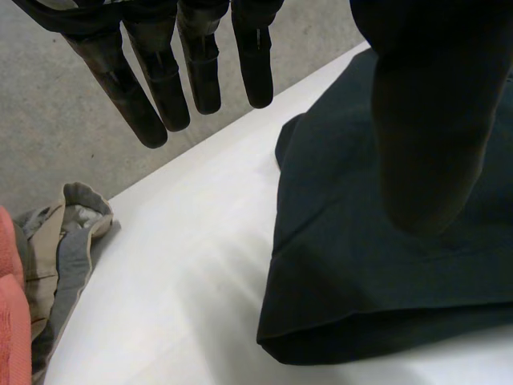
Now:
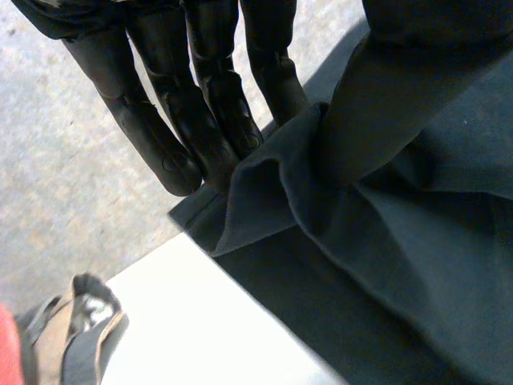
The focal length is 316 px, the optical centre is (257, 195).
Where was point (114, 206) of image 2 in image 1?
[103, 130]
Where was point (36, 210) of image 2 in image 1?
[26, 131]
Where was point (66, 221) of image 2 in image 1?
[57, 144]
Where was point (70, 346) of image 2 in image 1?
[63, 239]
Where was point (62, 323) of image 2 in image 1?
[56, 223]
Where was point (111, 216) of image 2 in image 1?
[100, 141]
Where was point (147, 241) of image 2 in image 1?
[138, 168]
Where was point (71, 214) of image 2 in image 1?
[61, 136]
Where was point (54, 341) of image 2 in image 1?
[49, 236]
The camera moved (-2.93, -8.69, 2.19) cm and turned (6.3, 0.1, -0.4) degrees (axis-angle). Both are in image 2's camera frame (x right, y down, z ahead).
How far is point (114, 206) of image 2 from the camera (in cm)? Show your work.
Match in image 1: (103, 130)
Lens distortion: small
Corrected for the turn = (103, 130) rotated by (-6.3, -0.1, 0.4) degrees = (105, 164)
Disparity in y = 164 - 206 = -42 px
Pixels from centre = 164 - 195 = -31 px
Depth = (focal length * move down - pixels from centre * move ahead) / disparity = (316 * (-8.69) - (-31) * 2.19) / (-42) = (-2746.04 - (-67.89)) / (-42) = -2678.15 / (-42) = 63.8 cm
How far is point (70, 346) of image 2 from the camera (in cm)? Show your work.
Match in image 1: (63, 239)
Lens distortion: small
Corrected for the turn = (63, 239) rotated by (-6.3, -0.1, 0.4) degrees = (58, 274)
Disparity in y = 274 - 346 = -72 px
Pixels from centre = 274 - 195 = 79 px
Depth = (focal length * move down - pixels from centre * move ahead) / disparity = (316 * (-8.69) - 79 * 2.19) / (-72) = (-2746.04 - 173.01) / (-72) = -2919.05 / (-72) = 40.5 cm
